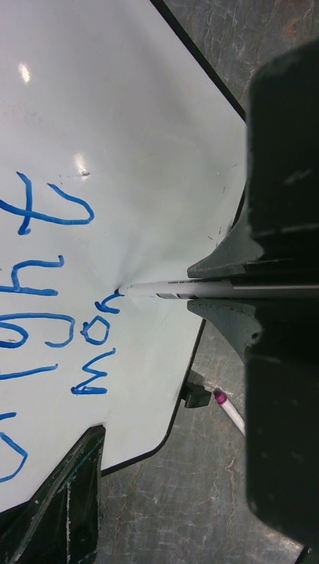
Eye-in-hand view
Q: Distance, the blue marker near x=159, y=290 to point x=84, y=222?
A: 5.5cm.
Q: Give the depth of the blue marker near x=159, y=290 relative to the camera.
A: 15.4cm.
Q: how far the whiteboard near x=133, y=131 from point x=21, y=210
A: 7.7cm.
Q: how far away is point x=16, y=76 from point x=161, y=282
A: 10.9cm.
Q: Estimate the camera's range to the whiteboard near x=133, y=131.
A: 15.9cm.
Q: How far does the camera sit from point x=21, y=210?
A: 13.0cm.
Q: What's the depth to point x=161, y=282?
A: 15.5cm.
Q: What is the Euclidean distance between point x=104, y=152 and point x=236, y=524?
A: 36.5cm.
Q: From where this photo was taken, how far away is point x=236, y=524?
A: 29.3cm.
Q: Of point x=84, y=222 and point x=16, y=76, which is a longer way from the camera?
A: Point x=84, y=222.
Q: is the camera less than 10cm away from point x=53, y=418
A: No.
